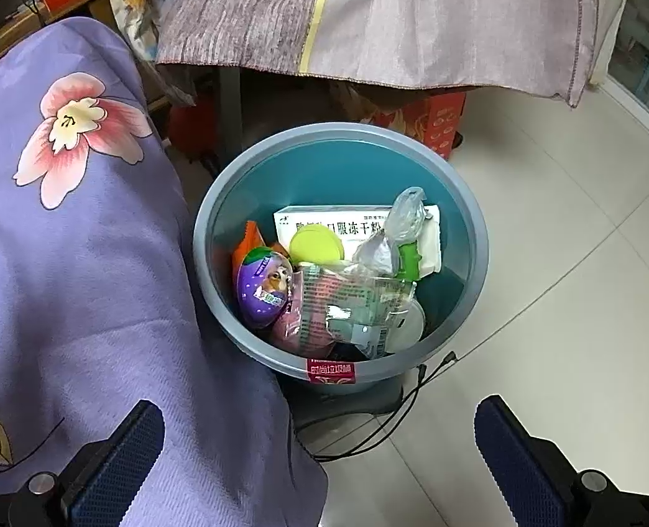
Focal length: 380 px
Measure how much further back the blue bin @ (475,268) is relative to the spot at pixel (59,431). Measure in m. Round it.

My estimate is 0.11 m.

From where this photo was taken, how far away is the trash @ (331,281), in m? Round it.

Somewhere near 0.32 m.

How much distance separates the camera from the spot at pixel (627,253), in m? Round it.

That's 0.76 m.

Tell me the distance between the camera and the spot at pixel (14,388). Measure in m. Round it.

Around 0.17 m.

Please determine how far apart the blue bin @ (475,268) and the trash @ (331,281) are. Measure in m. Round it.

~0.12 m

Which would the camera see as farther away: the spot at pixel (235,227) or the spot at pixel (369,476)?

The spot at pixel (369,476) is the more distant one.

